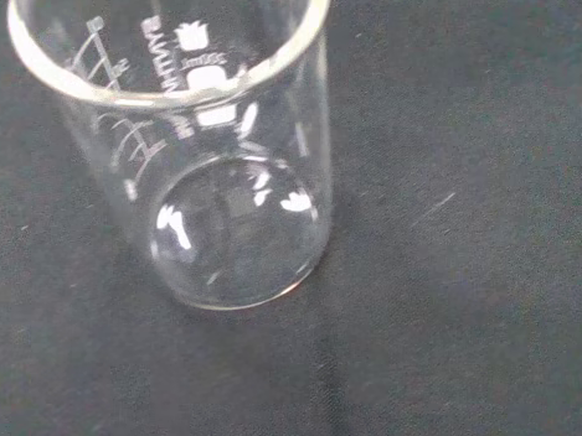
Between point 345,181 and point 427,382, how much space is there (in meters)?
0.080

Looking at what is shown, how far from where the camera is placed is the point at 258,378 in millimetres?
241

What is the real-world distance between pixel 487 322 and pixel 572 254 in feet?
0.127

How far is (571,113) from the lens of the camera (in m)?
0.287

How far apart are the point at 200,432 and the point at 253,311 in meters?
0.044

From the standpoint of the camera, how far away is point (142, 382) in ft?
0.798

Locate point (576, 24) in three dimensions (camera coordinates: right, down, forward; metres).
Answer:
(0.115, -0.078, 0.312)

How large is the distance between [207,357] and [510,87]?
0.511 ft

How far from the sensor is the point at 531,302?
0.246m

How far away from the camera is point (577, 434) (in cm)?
22.3

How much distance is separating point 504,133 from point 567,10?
0.233 feet

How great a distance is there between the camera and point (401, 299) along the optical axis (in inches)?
9.87

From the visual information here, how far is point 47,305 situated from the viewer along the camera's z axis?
26.1cm

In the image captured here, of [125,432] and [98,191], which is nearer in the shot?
[125,432]

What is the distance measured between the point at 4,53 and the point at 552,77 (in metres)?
0.228

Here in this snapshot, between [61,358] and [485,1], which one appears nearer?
[61,358]

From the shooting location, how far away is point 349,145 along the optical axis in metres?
0.287

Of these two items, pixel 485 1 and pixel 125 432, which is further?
pixel 485 1

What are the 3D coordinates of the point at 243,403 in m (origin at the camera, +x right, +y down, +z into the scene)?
(-0.015, 0.058, 0.237)

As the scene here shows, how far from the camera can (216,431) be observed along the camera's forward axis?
0.234m

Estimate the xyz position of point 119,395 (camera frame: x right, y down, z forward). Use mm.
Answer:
(-55, 57, 241)
